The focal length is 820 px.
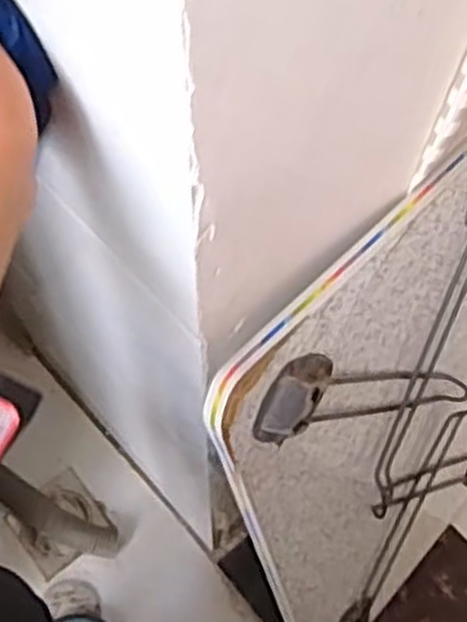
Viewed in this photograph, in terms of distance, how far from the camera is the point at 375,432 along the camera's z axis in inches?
29.83

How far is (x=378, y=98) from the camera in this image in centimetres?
49.1

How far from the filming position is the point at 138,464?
3.625 ft

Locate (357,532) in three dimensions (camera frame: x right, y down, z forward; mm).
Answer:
(125, 218, 835)

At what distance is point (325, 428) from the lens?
0.677 metres

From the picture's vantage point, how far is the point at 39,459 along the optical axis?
1131 millimetres

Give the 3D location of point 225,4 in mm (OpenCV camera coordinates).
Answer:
(-3, -126, 325)

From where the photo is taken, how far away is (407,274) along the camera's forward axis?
2.136 ft

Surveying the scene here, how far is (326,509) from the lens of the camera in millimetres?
754

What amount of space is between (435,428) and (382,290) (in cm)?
29.5

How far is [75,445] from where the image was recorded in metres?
1.145

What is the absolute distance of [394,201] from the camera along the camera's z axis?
0.613 metres

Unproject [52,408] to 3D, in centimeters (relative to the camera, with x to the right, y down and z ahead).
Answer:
(-24.9, 13.1, 115.9)

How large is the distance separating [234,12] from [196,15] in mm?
22
